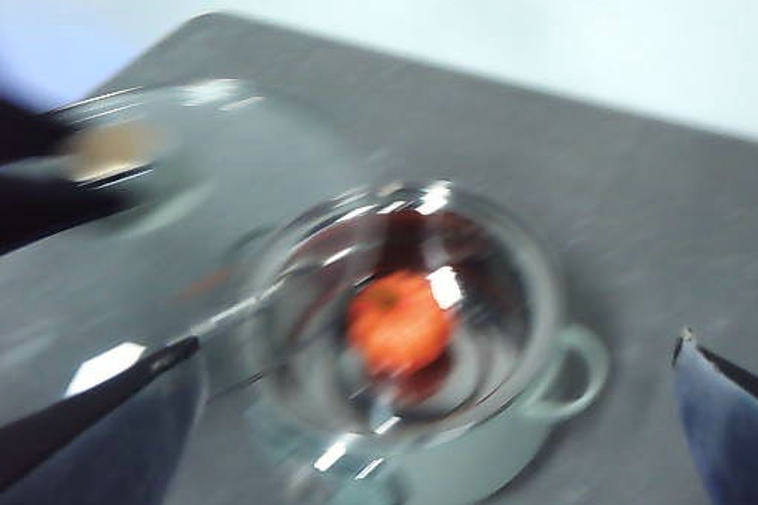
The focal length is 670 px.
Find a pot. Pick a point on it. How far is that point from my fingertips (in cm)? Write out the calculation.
Where the fingertips would meet: pixel (440, 355), depth ≈ 13.4 cm
Pot: pixel (426, 443), depth ≈ 40.8 cm
Ahead = object depth − fingertip depth = 40.8 − 13.4 = 27.4 cm
Right of the fingertips ≈ -0.8 cm
Down from the fingertips ≈ 10.6 cm
Distance = √(ahead² + right² + down²) = √(27.4² + (-0.8)² + 10.6²) = 29.4 cm
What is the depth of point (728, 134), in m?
0.78
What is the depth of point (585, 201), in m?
0.72
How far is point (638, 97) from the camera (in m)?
0.81
